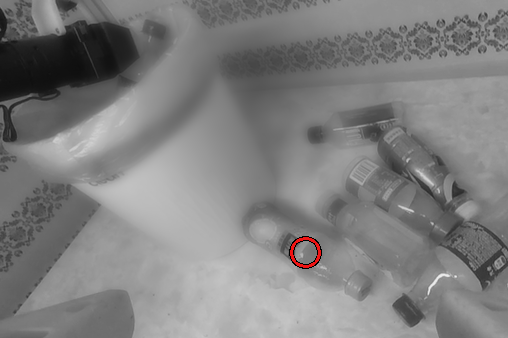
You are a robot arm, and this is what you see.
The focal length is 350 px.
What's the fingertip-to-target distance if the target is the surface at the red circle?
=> about 34.1cm
